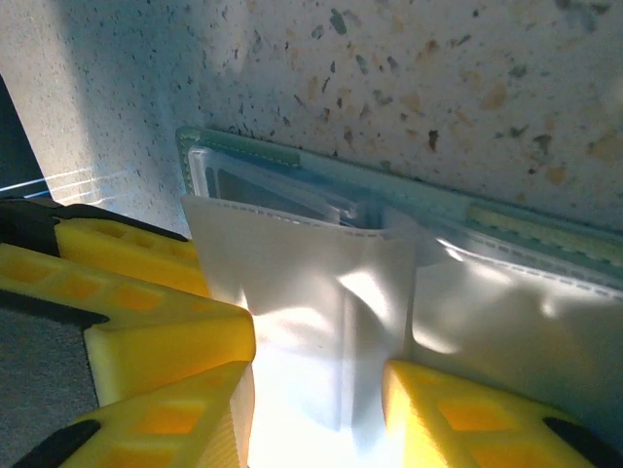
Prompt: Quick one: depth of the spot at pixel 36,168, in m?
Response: Looks like 0.518 m.

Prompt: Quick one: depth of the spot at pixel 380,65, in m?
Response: Looks like 0.070 m.

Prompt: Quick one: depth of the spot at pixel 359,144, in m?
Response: Looks like 0.080 m.

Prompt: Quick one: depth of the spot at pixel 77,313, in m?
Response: Looks like 0.073 m.

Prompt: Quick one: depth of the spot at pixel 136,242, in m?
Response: Looks like 0.121 m.

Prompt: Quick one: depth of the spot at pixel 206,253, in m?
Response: Looks like 0.109 m.

